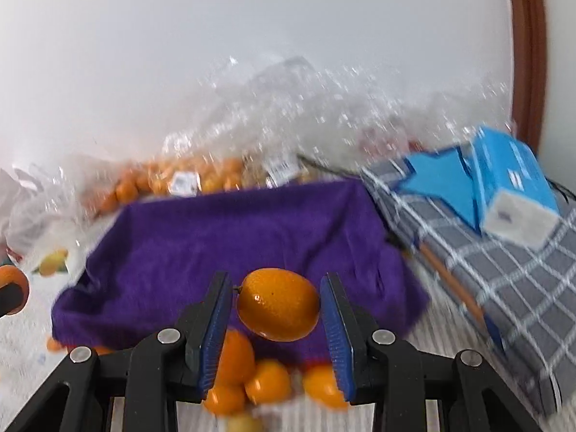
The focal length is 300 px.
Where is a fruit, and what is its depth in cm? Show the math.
Pixel: (276, 304)
Opposite edges: (269, 339), (288, 270)
Size in pixels = sqrt((288 - 269)^2 + (339 - 270)^2) = 72 px
True size ≈ 2.9 cm
Distance = focal length * true size / size in pixels = 300 * 2.9 / 72 = 12.1 cm
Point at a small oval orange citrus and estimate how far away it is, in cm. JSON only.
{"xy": [236, 359], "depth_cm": 17.2}
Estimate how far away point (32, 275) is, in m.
0.344
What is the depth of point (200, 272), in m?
0.310
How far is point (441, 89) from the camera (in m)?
0.443
